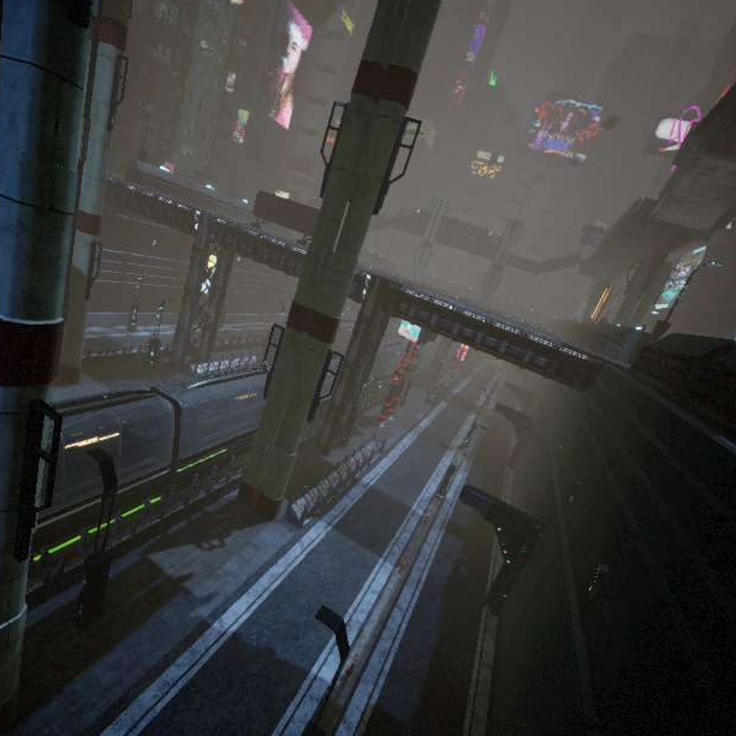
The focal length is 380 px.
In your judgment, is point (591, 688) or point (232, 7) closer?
point (591, 688)

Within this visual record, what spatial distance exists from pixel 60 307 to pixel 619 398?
16.6 m

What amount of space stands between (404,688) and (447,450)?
21.2 metres

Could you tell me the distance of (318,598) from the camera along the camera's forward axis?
1519cm

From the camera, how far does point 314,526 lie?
18943 millimetres

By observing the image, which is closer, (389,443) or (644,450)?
(644,450)

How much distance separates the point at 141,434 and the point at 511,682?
1658cm

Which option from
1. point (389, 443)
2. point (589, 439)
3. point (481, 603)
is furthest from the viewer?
point (389, 443)

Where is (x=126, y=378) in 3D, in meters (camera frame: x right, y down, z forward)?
(-16.53, 0.71, 26.52)

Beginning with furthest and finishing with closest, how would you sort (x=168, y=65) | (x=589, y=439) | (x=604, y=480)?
(x=168, y=65), (x=589, y=439), (x=604, y=480)

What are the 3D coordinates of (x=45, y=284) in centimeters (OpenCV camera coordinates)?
(-507, -131, 610)

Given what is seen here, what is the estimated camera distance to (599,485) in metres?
12.5

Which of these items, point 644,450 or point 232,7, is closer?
point 644,450

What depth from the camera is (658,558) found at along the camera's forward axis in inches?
295

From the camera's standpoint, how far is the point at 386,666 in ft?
44.3

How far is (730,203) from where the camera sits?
27.7 m

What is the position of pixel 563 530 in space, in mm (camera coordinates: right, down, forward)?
(7344, 6131, 14362)

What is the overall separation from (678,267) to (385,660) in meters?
60.2

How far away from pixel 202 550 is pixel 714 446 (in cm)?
1673

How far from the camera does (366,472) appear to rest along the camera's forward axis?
83.1ft

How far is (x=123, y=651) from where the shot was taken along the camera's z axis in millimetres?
11371

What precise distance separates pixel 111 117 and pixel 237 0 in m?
44.8

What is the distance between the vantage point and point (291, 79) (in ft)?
208
